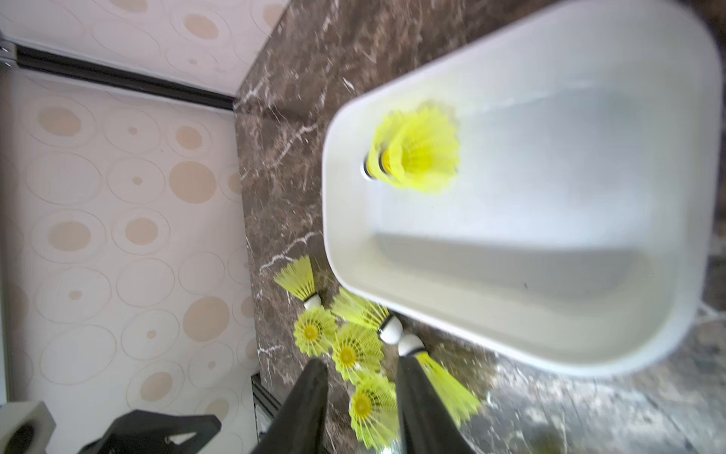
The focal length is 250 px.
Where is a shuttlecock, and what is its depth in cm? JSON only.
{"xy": [356, 345], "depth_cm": 33.9}
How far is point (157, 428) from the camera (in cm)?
21.8
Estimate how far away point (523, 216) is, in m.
0.187
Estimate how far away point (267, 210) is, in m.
0.555
